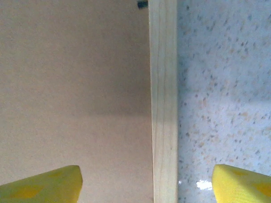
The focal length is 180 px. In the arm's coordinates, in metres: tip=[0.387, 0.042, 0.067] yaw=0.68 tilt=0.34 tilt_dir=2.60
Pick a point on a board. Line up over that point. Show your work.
Board: at (75, 89)
Going straight down, the gripper lands at: (151, 148)
Error right in the image ≈ -0.064 m
Error up in the image ≈ 0.044 m
Image right, in the arm's axes = (cos(yaw), sin(yaw)) = (cos(0.68), sin(0.68)) = (0.778, 0.629)
Image up, in the arm's axes = (-sin(yaw), cos(yaw)) = (-0.629, 0.778)
Move = error right * image right + error up * image up = -0.064 * (0.778, 0.629) + 0.044 * (-0.629, 0.778) = (-0.077, -0.006) m
New position = tip + move = (0.387, 0.042) + (-0.077, -0.006) = (0.310, 0.036) m
Length of the move = sqrt((-0.077)^2 + (-0.006)^2) = 0.077 m
Lined up already (within 0.02 m)? 0.077 >= 0.02, so no
